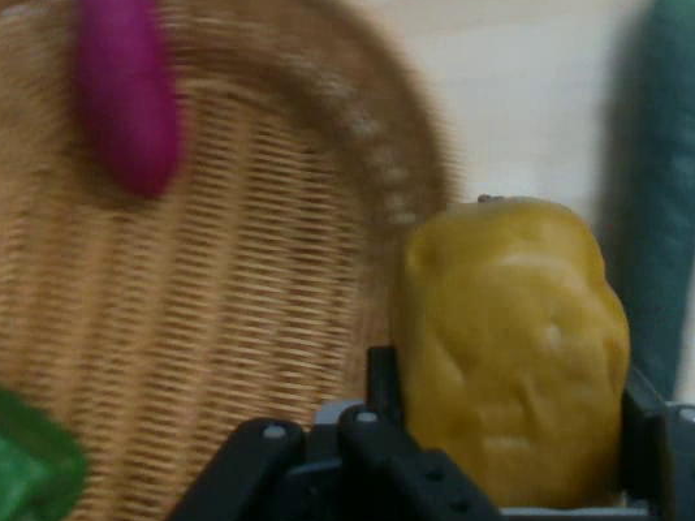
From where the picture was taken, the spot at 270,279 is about 37.8 cm away.
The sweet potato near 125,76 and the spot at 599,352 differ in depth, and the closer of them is the spot at 599,352.
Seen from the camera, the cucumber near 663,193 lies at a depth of 35.0 cm.
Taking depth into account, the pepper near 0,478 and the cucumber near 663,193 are 29.8 cm apart.
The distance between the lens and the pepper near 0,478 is 30.8 cm.
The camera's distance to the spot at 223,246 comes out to 38.2 cm.
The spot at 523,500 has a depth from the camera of 14.9 cm.
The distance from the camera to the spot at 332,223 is 38.1 cm.
